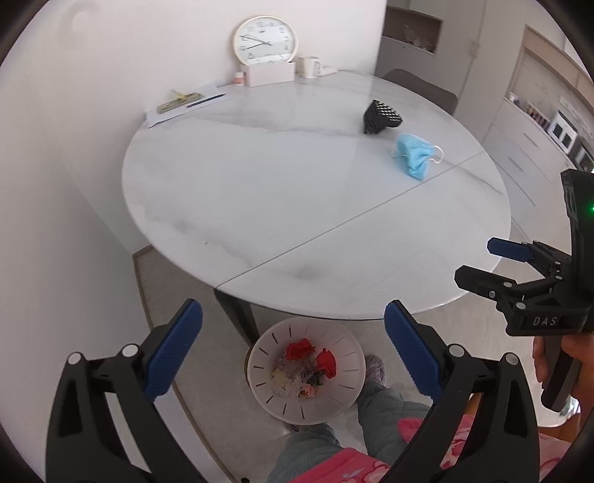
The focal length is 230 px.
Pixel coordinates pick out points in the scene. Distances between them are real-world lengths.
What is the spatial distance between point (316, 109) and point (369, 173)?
31.1 cm

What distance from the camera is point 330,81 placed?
2.578 feet

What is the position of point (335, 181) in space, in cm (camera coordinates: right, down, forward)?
(7.9, -11.5, 41.0)

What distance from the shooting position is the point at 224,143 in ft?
1.55

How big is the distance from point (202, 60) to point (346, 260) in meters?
0.87

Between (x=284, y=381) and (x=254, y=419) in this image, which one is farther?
(x=254, y=419)

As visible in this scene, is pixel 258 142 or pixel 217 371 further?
pixel 217 371

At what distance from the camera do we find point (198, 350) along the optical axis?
0.89m

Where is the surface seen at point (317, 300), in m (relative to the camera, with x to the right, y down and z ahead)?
(0.032, 0.073, 0.287)

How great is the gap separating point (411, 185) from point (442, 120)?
59.3cm

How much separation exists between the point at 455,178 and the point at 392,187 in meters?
0.23

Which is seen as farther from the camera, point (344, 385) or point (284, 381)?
point (284, 381)

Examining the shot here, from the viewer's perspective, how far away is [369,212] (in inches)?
14.67

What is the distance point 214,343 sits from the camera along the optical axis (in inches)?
36.26

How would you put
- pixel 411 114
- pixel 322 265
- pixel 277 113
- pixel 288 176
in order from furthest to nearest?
pixel 411 114, pixel 277 113, pixel 288 176, pixel 322 265

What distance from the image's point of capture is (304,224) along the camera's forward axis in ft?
1.16

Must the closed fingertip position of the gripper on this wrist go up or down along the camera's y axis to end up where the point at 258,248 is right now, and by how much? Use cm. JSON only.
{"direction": "up", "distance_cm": 2.8}

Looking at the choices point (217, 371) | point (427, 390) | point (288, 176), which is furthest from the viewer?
point (217, 371)

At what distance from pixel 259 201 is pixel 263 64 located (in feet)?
2.34

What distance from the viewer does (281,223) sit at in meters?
0.35

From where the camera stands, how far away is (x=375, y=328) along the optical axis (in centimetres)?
99.3

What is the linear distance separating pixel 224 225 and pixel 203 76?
73.2 cm

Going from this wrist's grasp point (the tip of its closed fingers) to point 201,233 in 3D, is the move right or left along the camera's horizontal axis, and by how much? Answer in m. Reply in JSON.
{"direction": "left", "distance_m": 0.142}

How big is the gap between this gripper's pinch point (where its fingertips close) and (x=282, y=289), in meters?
0.17

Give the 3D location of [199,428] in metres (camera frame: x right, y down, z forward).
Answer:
(-0.406, 0.805, 0.690)

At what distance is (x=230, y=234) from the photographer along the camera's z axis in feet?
1.10

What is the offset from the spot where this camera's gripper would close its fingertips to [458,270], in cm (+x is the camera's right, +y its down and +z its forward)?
(12.3, -1.5, 0.5)
